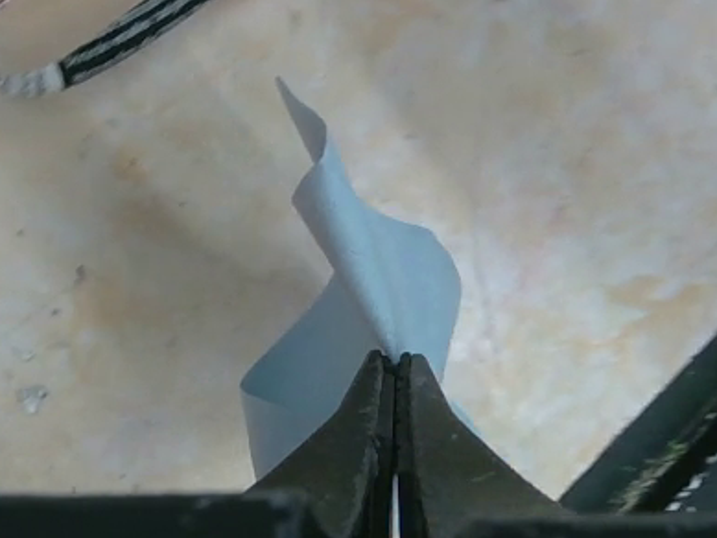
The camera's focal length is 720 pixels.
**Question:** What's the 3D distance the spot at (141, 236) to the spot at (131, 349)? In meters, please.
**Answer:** Approximately 0.039 m

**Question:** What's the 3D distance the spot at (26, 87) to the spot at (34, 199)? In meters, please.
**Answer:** Approximately 0.052 m

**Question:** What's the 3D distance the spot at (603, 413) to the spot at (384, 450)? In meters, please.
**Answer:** Approximately 0.235 m

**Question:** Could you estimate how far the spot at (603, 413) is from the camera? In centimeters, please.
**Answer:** Approximately 30.3 cm

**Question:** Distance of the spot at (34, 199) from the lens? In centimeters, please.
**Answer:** Approximately 24.3 cm

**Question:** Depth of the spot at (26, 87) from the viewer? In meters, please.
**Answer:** Approximately 0.202 m

